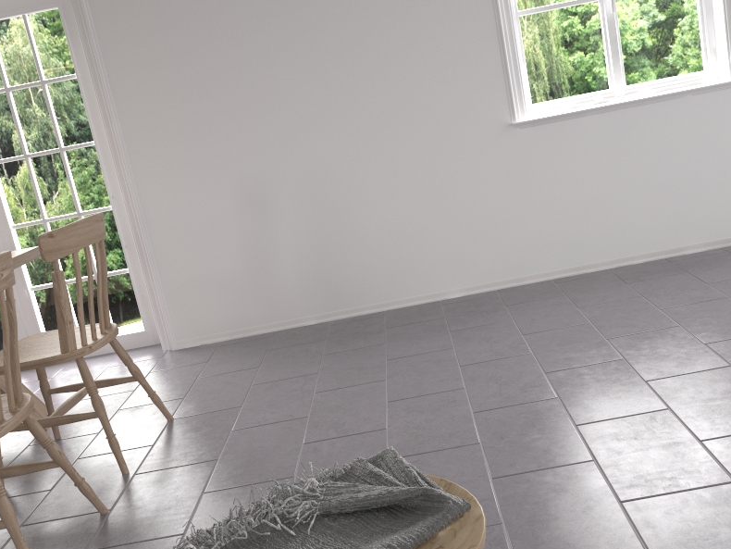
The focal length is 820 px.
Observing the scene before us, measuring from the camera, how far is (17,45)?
441cm

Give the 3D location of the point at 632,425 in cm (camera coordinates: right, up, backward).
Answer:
(83, -47, -251)

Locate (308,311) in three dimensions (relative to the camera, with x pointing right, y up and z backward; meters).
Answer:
(-0.31, -0.20, -4.46)

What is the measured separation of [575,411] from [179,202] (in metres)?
2.50

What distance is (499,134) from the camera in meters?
4.24

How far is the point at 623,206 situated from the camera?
4306 millimetres

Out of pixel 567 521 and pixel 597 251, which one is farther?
pixel 597 251

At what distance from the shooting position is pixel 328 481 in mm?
1423

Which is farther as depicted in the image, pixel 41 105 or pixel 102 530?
pixel 41 105

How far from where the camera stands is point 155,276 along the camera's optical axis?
14.5 feet

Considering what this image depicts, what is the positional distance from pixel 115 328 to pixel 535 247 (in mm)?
2240

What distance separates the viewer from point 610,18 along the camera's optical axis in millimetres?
4274

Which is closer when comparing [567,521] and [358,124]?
[567,521]

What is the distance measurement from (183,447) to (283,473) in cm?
58

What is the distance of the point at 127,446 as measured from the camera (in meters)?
3.22

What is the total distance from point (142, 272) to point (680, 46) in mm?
3122

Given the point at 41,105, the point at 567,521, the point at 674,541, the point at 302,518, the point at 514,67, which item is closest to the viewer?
the point at 302,518

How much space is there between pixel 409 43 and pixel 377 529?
3.27 metres

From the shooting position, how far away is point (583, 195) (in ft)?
14.1

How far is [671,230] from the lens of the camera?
4330mm

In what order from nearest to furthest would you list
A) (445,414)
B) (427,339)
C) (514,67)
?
(445,414) < (427,339) < (514,67)

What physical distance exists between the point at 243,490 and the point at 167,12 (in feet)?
8.48

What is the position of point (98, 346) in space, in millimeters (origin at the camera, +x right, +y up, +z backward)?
(-973, -264, -3025)
